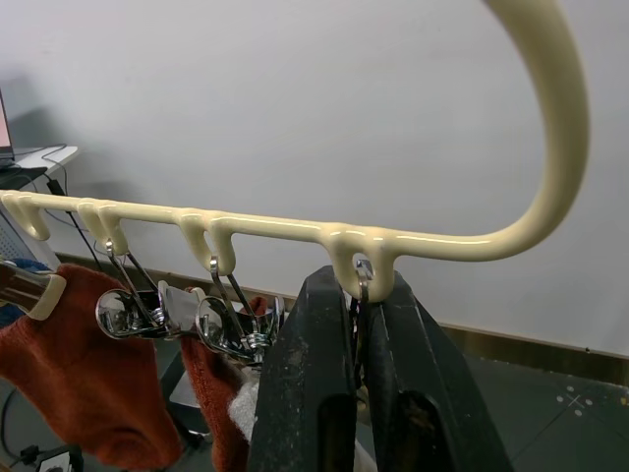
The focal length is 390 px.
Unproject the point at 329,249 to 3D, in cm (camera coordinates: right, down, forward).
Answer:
(0.3, 0.3, 7.9)

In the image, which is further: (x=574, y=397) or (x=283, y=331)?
(x=574, y=397)

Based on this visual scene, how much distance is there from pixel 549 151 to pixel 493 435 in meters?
0.047

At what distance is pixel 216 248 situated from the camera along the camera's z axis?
9.3 cm

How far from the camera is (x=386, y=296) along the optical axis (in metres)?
0.077

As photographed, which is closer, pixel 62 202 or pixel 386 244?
pixel 386 244

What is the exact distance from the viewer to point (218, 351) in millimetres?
108

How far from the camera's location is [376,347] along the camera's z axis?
7.1 centimetres

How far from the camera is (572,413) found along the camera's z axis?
2.968 ft

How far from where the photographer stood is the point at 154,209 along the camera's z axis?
0.096 meters

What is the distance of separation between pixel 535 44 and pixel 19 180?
110.3 cm

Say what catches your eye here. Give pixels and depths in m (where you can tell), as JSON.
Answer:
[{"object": "metal clip", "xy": [362, 278], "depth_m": 0.079}, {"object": "hanger", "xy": [294, 230]}]

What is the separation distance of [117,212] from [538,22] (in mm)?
96

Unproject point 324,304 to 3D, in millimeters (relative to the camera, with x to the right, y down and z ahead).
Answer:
(2, 14, 76)

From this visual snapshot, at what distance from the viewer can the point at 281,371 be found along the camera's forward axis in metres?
0.064

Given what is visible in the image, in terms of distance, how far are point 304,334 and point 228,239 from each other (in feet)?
0.109

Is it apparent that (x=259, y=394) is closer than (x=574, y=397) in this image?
Yes

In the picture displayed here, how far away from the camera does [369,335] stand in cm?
7.6
